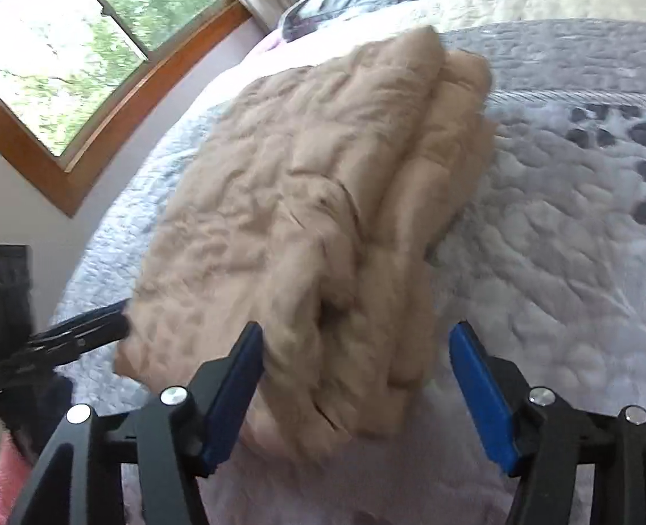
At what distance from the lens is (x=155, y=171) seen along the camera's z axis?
513 mm

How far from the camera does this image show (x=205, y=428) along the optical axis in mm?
69

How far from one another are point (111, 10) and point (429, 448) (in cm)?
203.7

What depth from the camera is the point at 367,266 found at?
0.130 m

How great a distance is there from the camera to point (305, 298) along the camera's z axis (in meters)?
0.115

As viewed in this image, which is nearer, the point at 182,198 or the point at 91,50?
the point at 182,198

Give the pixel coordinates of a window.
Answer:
(73, 17)

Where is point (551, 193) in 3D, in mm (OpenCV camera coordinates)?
(112, -33, 144)

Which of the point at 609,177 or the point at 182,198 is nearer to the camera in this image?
the point at 609,177

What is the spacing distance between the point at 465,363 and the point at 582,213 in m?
0.101

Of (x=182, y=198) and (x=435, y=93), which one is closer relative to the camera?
(x=435, y=93)

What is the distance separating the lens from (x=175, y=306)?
18.0 centimetres

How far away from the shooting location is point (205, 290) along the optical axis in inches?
6.74

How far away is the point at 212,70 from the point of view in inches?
62.62

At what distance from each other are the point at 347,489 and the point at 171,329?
0.118m

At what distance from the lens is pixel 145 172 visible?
551 mm

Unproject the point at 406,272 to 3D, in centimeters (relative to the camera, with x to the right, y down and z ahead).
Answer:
(3.1, 0.4, 12.8)

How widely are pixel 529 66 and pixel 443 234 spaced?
155 millimetres
